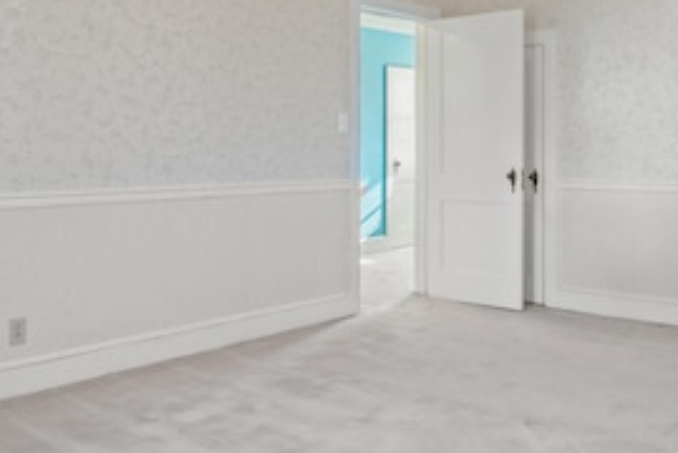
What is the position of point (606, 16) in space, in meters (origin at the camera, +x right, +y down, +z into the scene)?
(1.77, -1.40, 4.90)

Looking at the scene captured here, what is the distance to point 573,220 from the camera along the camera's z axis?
520 cm

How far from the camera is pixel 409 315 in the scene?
201 inches

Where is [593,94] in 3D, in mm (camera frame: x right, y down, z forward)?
(1712, -890, 5019)

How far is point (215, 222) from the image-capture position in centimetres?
437

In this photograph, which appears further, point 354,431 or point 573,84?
point 573,84

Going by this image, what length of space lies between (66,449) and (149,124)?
168 centimetres

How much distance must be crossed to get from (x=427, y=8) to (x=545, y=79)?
3.35 ft

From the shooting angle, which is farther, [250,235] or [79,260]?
[250,235]

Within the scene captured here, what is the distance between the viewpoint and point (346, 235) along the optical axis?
509 centimetres

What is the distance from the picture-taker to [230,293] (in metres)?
4.48

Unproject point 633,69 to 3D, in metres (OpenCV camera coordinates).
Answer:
(1.91, -1.02, 4.80)

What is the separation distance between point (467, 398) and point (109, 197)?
6.42 feet

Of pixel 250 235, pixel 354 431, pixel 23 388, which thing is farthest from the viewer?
pixel 250 235

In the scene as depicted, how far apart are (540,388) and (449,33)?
112 inches

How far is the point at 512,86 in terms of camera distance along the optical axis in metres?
5.09

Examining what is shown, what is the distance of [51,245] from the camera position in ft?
12.2

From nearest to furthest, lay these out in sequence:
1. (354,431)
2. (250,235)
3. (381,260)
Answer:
(354,431), (250,235), (381,260)

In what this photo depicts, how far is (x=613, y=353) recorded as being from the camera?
411cm

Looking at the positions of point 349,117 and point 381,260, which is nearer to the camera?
point 349,117

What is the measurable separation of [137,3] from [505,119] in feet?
8.29

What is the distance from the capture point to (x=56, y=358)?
3759mm

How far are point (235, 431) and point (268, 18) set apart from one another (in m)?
2.44
